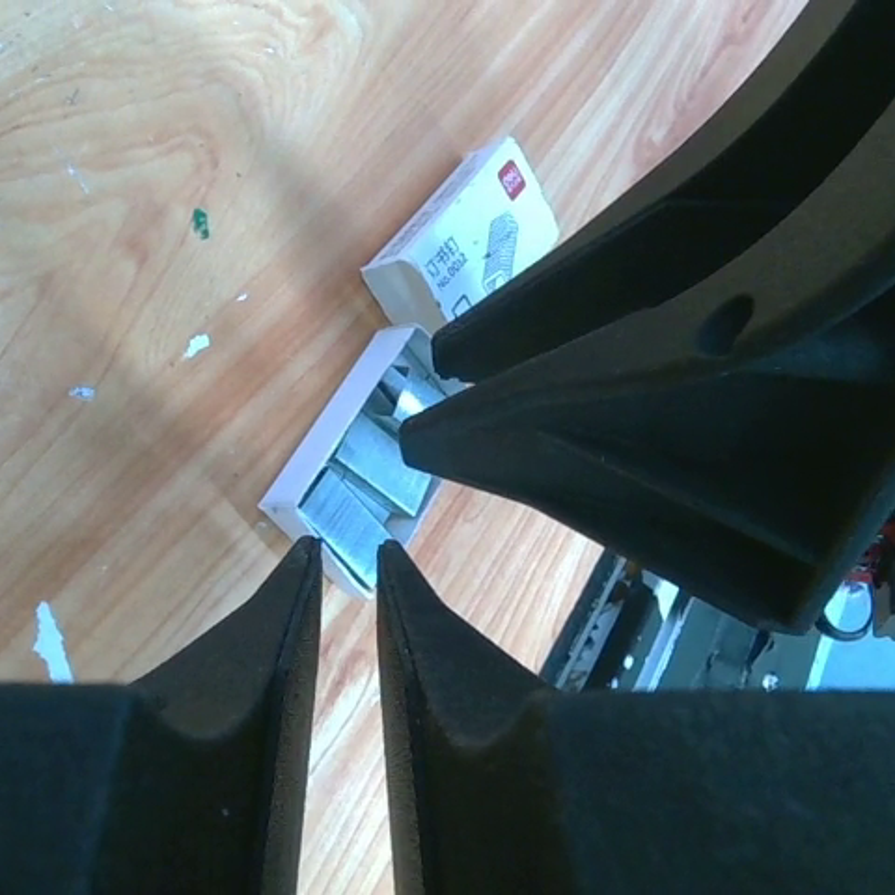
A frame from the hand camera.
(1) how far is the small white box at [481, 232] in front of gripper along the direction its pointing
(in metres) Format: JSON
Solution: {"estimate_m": 0.087}
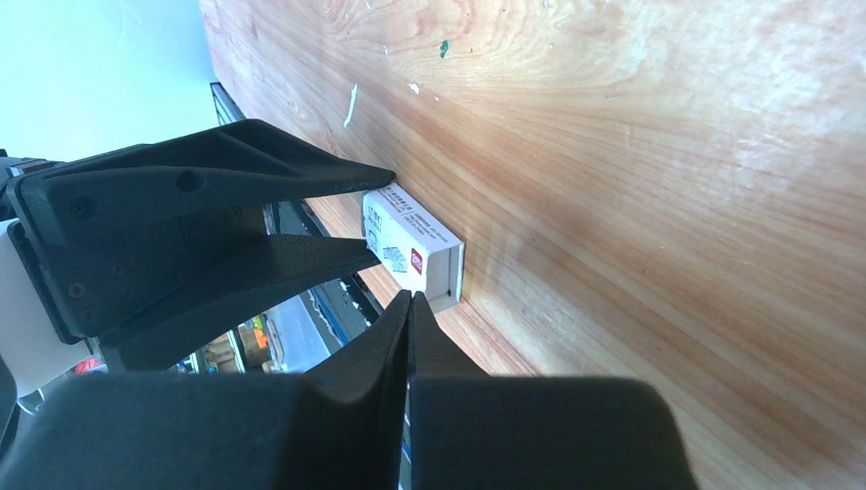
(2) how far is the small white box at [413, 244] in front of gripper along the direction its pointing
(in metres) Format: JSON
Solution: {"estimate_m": 0.025}
